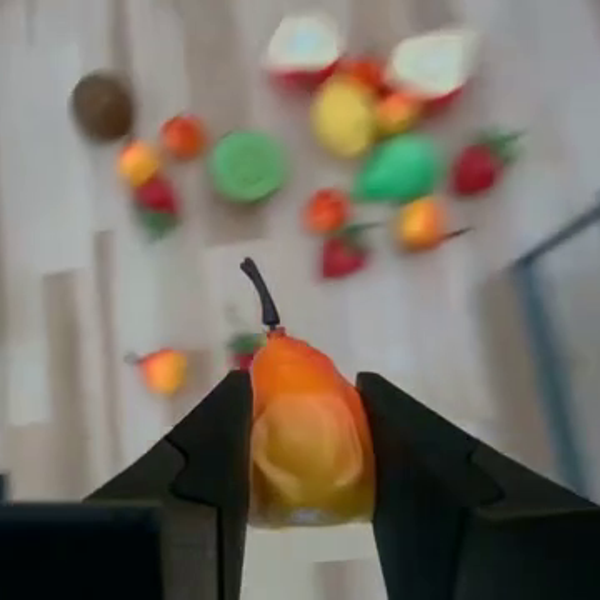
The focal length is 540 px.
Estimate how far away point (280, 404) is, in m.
0.095
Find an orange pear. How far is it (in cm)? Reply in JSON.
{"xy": [305, 437], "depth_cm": 9.0}
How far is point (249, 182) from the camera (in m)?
0.376
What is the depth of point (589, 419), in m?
0.351
